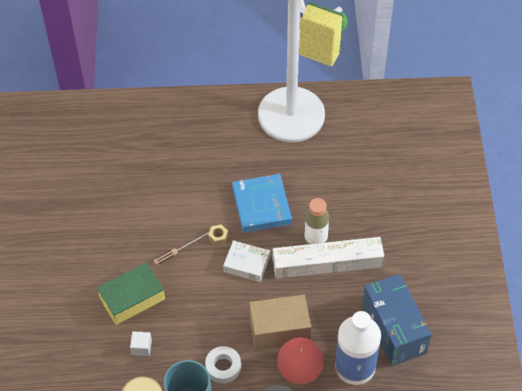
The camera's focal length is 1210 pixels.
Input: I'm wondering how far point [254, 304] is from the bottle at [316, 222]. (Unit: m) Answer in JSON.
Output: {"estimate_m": 0.19}
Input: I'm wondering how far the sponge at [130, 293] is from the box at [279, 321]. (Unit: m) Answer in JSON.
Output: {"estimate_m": 0.27}
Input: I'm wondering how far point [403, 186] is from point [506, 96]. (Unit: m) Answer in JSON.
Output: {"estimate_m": 1.34}
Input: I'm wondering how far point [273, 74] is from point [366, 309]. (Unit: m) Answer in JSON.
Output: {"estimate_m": 1.57}
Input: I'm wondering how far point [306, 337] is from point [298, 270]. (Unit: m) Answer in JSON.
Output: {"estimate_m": 0.14}
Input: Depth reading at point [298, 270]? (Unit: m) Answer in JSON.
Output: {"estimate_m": 2.17}
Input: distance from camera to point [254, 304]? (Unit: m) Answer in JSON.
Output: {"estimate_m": 2.09}
